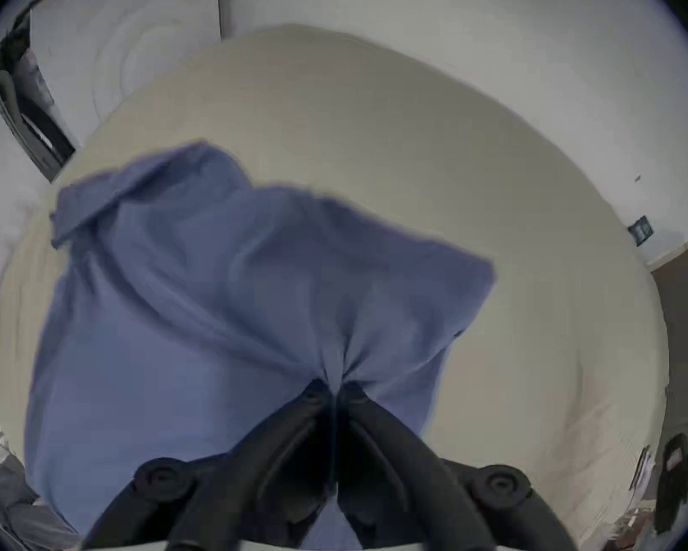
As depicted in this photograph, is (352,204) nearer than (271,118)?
Yes

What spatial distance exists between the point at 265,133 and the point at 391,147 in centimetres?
16.2

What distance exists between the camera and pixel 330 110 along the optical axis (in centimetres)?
29.8

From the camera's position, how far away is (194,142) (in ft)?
0.760

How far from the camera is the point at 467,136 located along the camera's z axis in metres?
0.354

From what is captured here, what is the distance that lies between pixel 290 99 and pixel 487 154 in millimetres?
341

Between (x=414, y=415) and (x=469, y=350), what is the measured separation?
7.8 cm

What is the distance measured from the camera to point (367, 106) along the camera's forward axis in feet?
1.055

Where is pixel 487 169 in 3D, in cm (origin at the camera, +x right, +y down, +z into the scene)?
(23.0, -17.1, 31.9)

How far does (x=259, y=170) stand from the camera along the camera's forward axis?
0.230m

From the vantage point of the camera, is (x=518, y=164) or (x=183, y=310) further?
(x=518, y=164)

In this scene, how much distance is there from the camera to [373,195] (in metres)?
0.242

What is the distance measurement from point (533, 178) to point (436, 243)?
354 millimetres

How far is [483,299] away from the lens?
216mm

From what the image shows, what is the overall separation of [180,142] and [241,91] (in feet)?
0.494

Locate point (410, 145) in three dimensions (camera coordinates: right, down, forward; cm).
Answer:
(9.2, -17.9, 29.4)

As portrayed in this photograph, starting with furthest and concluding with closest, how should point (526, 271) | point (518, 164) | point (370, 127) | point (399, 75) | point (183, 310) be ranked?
point (399, 75), point (518, 164), point (370, 127), point (526, 271), point (183, 310)

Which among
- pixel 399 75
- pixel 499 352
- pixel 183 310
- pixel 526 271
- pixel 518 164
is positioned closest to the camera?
pixel 183 310

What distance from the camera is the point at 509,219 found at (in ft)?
0.915

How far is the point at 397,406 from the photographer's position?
0.585ft

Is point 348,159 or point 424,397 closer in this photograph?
point 424,397

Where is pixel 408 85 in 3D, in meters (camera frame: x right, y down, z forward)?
(0.144, -0.417, 0.410)

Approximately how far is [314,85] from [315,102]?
7.2 cm
